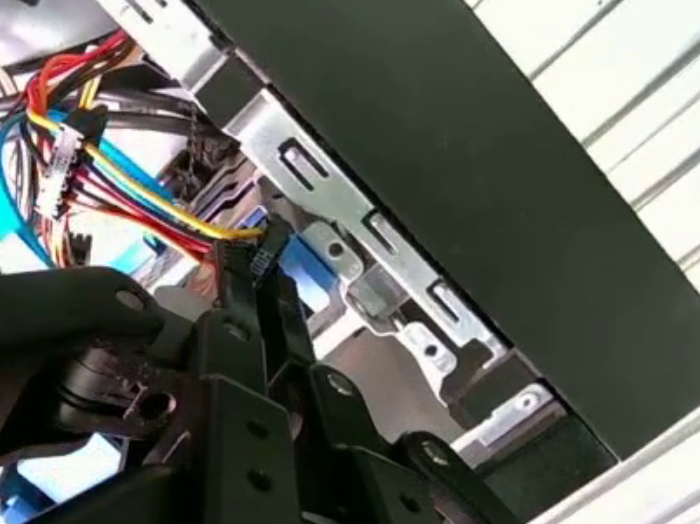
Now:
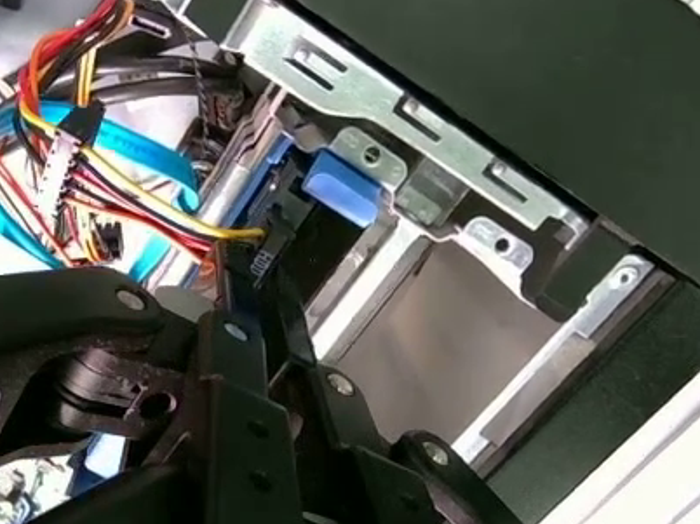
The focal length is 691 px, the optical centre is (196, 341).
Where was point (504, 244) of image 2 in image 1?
[433, 350]
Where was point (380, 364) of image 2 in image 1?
hidden
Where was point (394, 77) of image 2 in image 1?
[367, 193]
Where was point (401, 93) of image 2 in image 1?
[371, 207]
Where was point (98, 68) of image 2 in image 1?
[101, 92]
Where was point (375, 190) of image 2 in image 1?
[332, 280]
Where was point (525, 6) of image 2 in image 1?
[488, 161]
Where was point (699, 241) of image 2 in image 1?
[592, 386]
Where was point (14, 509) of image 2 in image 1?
out of view
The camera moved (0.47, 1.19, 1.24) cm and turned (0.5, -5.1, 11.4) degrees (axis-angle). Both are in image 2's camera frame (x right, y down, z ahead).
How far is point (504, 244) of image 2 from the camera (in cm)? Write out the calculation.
Match in image 1: (433, 350)
Lens distortion: small
With the camera's turn undone = (433, 350) rotated by (-0.5, 5.1, -11.4) degrees = (501, 301)
Parallax in y = 301 - 244 = 57 px
Pixels from centre = 301 - 341 = -40 px
Depth = (focal length * move down - pixels from centre * move ahead) / parallax = (691 * 1.19 - (-40) * 1.24) / 57 = (822.29 - (-49.6)) / 57 = 871.89 / 57 = 15.3 cm
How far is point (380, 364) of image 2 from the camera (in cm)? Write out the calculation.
Match in image 1: hidden, so can't triangulate
Depth by eye ≈ 28.6 cm
